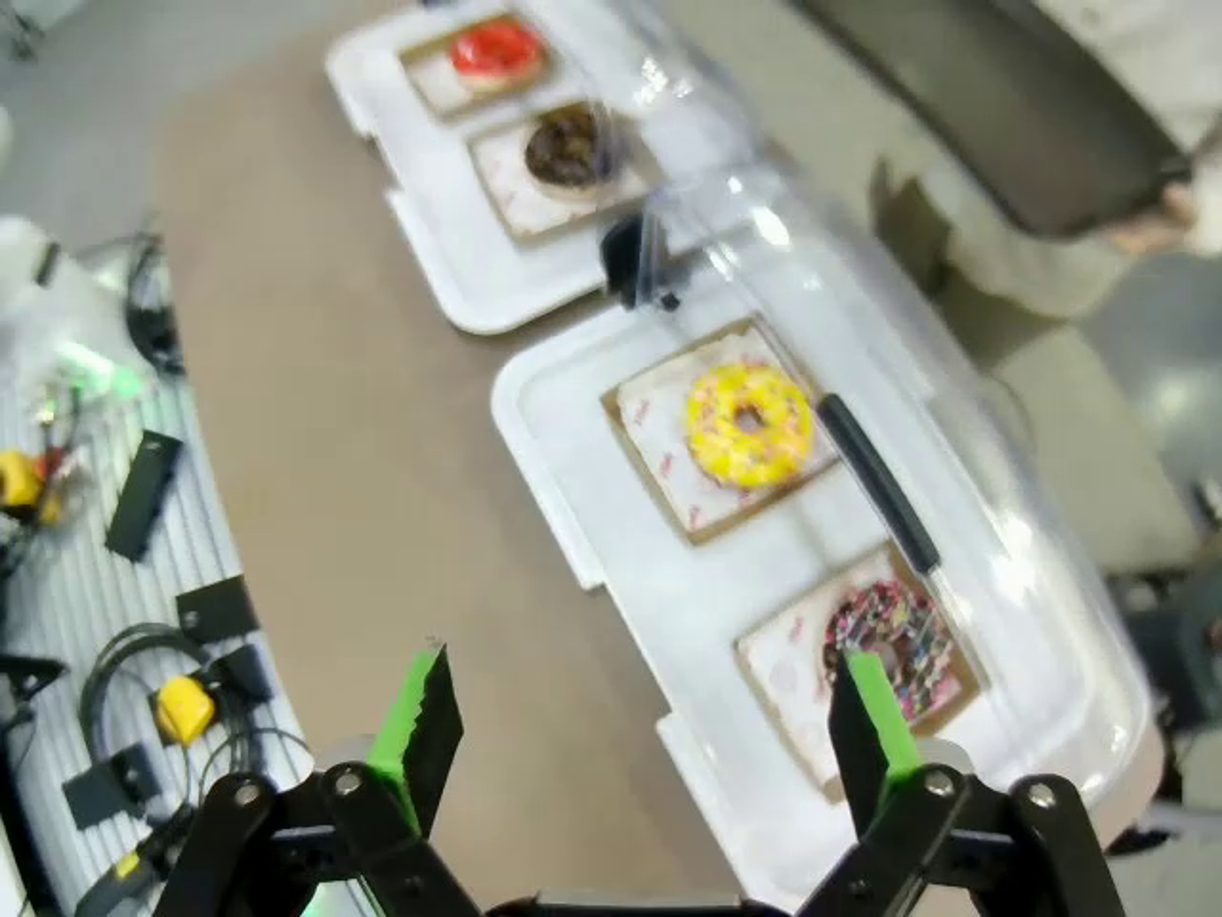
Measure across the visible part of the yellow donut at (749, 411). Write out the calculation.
Actual span ≈ 8.9 cm
Edges: (749, 365), (749, 486)
Span in pixels = 486 − 365 = 121 px
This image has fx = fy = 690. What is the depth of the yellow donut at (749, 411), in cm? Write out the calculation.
Distance from the camera = focal length × actual span / span in pixels = 690 × 8.9 / 121 = 50.8 cm
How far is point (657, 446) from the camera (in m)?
0.512
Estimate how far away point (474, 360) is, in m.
0.545
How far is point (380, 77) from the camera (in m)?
0.639
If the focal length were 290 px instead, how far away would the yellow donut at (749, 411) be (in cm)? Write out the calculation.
Distance from the camera = focal length × actual span / span in pixels = 290 × 8.9 / 121 = 21.3 cm
